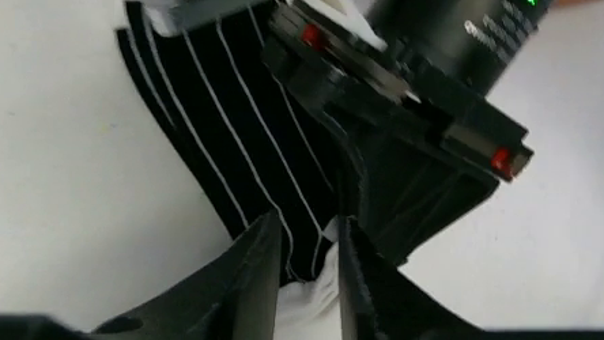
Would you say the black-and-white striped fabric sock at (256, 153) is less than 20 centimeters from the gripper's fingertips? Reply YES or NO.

YES

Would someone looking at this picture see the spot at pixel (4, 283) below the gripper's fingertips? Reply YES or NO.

YES

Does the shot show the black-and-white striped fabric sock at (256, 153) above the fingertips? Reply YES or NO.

YES

